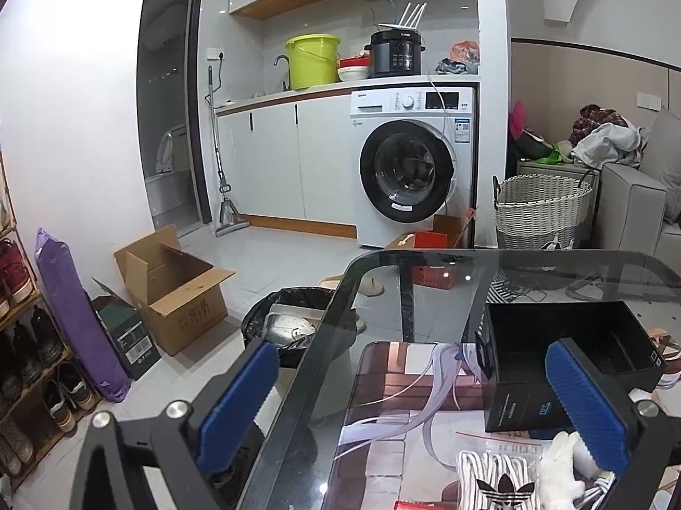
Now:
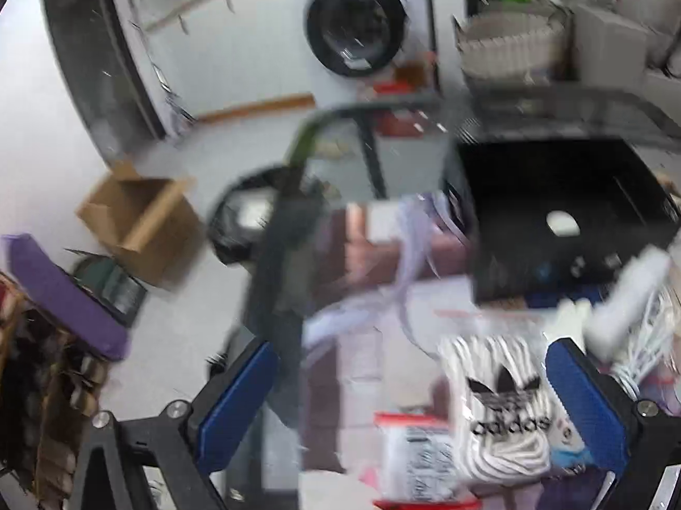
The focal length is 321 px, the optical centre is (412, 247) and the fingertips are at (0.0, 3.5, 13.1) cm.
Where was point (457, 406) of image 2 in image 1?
[465, 500]
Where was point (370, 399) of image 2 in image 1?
[391, 492]
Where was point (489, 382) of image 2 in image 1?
[493, 484]
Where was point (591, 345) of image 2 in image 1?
[578, 466]
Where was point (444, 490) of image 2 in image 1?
out of view
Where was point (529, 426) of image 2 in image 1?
out of view
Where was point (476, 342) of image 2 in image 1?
[486, 456]
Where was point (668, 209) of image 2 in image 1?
[655, 359]
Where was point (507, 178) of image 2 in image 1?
[526, 333]
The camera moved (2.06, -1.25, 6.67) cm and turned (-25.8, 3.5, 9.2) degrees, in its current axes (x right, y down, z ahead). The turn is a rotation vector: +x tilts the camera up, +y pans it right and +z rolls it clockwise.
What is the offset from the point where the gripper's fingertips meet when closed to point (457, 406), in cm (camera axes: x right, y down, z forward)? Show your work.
Match in image 1: (465, 500)
Lens distortion: too large to triangulate
Estimated depth ~ 16.1 cm
Right of the camera ~ 2.5 cm
Down from the camera ~ 8.8 cm
Offset = (right, down, depth) - fingertips = (2.5, 8.8, 16.1) - (0.0, 3.5, 13.1) = (2.5, 5.3, 3.0) cm
If I closed now, would that point be between the fingertips? no
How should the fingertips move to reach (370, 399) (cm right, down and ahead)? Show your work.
Match in image 1: (391, 492)
Lens distortion: too large to triangulate
Estimated depth ~ 20.3 cm
Right of the camera ~ -2.9 cm
Down from the camera ~ 10.5 cm
Offset = (right, down, depth) - fingertips = (-2.9, 10.5, 20.3) - (0.0, 3.5, 13.1) = (-2.9, 7.0, 7.2) cm
If I closed now, would that point be between the fingertips? no
